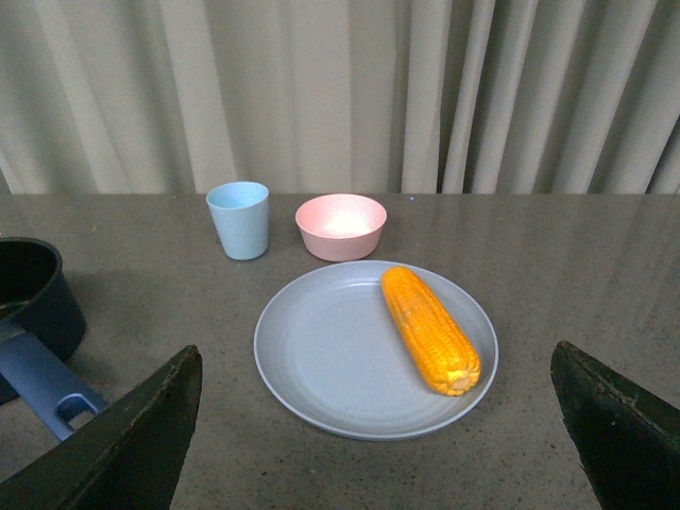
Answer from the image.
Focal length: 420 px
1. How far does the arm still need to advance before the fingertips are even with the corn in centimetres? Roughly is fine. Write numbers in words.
eighteen centimetres
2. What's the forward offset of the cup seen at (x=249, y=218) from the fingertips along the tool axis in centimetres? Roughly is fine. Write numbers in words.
thirty-nine centimetres
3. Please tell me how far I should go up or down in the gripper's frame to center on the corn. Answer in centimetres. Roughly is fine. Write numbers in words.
seventeen centimetres down
